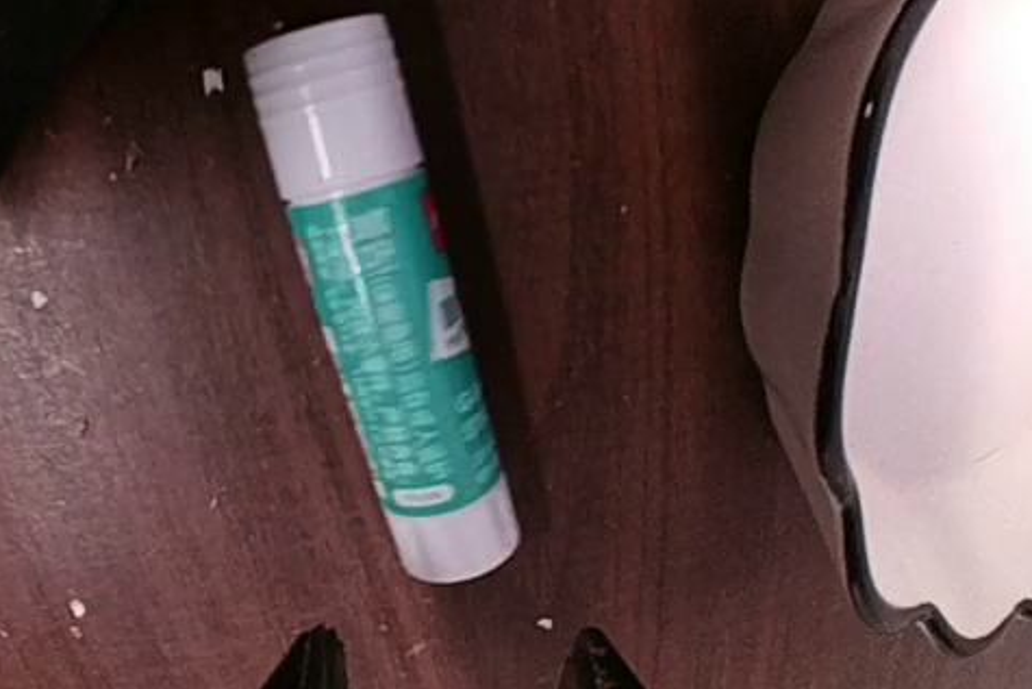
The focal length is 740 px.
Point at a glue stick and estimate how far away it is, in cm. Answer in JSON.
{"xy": [381, 298], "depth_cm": 9.5}
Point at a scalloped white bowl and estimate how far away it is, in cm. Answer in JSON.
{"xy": [974, 253], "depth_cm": 11.9}
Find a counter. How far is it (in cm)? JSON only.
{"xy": [648, 14], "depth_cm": 10.9}
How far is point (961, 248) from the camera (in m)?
0.12
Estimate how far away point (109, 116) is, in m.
0.10
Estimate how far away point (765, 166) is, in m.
0.10
